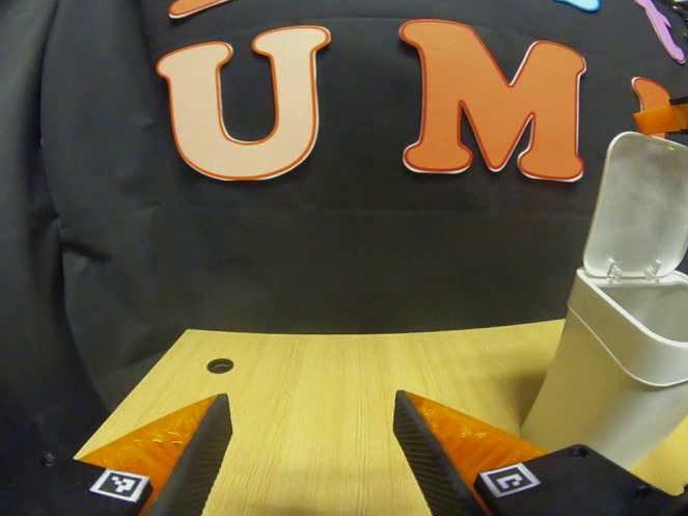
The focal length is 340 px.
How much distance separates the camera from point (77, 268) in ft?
1.43

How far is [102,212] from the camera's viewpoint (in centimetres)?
46.1

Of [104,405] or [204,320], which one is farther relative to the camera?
[204,320]

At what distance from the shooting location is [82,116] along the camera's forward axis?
378 mm

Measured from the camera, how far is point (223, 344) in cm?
66.1

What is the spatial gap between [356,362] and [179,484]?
0.58m

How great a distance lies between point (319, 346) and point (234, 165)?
445 mm

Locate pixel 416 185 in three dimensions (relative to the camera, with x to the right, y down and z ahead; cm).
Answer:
(12.7, -14.1, 54.5)

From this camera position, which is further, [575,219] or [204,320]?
[204,320]

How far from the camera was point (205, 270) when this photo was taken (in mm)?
615

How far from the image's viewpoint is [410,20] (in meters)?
0.40

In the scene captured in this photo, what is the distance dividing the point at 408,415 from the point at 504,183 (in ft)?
1.79

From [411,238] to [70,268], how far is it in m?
0.62

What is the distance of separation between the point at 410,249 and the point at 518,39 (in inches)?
19.86

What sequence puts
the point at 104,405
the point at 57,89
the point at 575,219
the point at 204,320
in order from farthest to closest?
the point at 204,320, the point at 575,219, the point at 104,405, the point at 57,89

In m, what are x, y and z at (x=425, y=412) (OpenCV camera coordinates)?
(0.036, 0.073, 0.122)

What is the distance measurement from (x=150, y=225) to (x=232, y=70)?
36.3 cm

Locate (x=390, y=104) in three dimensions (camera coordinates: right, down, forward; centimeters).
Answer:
(8.2, -28.0, 47.6)

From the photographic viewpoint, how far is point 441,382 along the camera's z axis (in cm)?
55.5

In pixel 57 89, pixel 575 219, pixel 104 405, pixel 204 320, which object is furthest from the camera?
pixel 204 320

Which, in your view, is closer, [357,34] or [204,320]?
[357,34]

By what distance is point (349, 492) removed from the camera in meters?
0.33

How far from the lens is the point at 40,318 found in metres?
0.35
